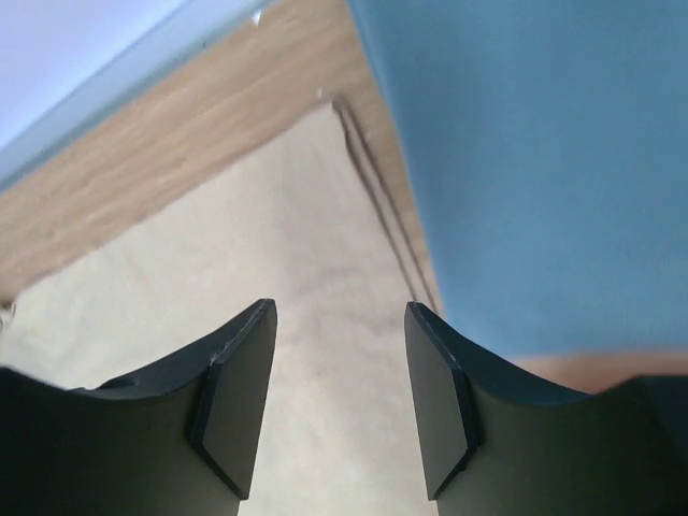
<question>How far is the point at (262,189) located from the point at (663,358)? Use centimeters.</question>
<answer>22.2 cm</answer>
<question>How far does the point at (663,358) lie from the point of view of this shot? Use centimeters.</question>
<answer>17.2 cm</answer>
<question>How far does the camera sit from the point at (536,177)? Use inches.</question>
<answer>6.6 in</answer>
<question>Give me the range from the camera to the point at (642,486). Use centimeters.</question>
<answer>3.6 cm</answer>
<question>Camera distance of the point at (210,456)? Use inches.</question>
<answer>3.1 in</answer>
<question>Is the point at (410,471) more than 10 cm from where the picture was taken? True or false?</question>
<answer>true</answer>
